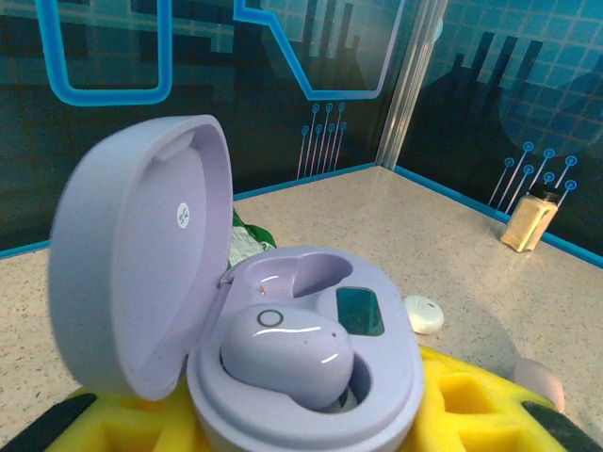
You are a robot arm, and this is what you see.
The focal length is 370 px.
Input: Please give distance of the surface at (x=429, y=87) from the surface at (x=342, y=256). Use centimetres. Answer in JSON.
Output: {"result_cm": 80.1}
Input: Please give distance of the lilac charging case @ (x=311, y=378) from the surface at (x=33, y=403). Use centimetres. Answer in JSON.
Output: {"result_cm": 29.8}
Input: Please give distance of the surface at (x=280, y=55) from the surface at (x=521, y=255). Use centimetres. Answer in JSON.
Output: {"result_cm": 48.7}
Input: Please give distance of the surface at (x=413, y=190) from the surface at (x=30, y=351). Use centimetres. Answer in JSON.
Output: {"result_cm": 64.8}
